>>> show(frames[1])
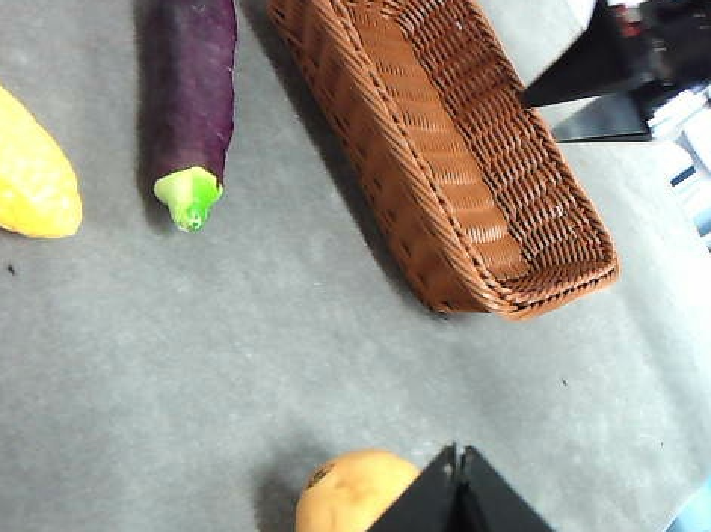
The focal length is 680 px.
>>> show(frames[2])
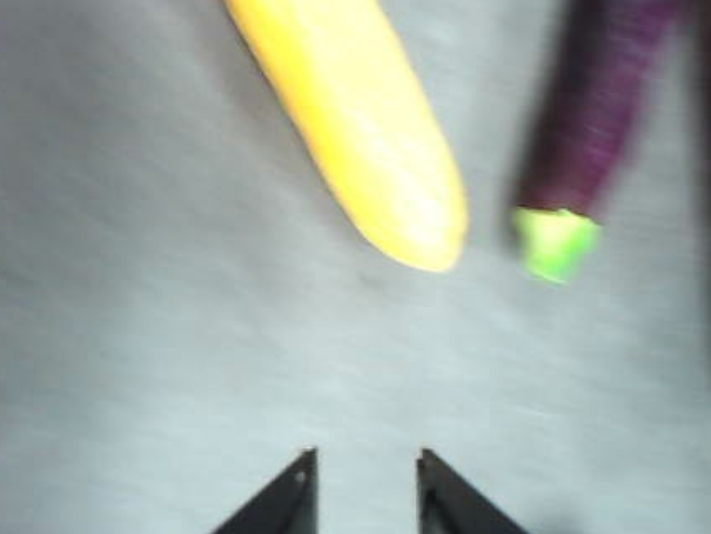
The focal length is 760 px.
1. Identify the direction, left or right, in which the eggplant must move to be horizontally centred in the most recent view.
left
